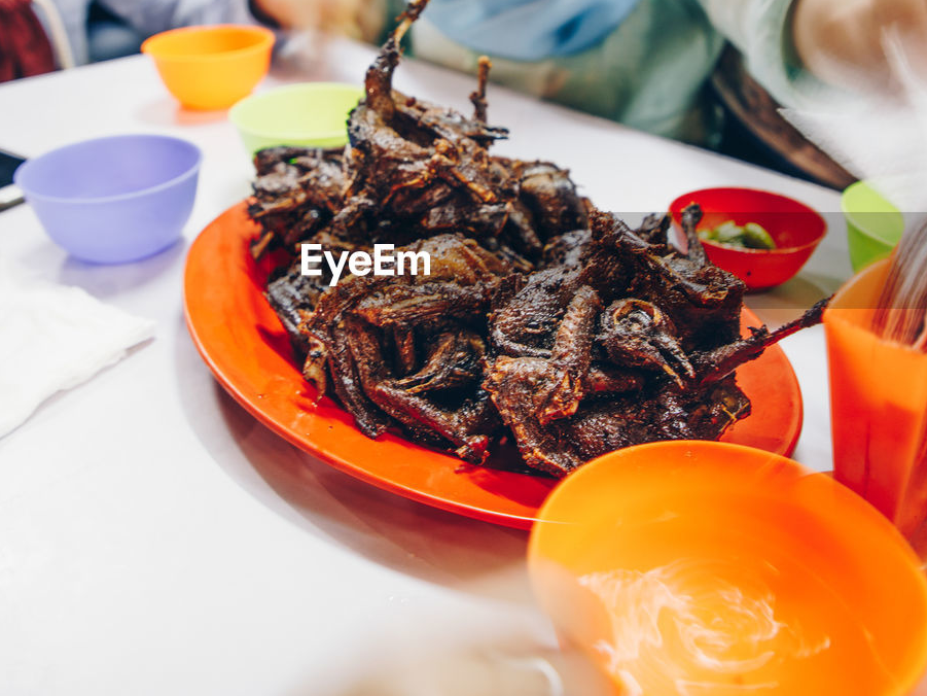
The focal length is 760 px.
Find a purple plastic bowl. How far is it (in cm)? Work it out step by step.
Position in the image: (113, 195)
Edges: (29, 202), (195, 186)
Span in pixels = √((195 - 29)² + (202 - 186)²) = 167 px
True span ≈ 11.1 cm
Depth = focal length × true span / span in pixels = 760 × 11.1 / 167 = 50.5 cm
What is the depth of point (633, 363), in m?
0.32
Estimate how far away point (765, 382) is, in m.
0.36
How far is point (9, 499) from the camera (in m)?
0.35
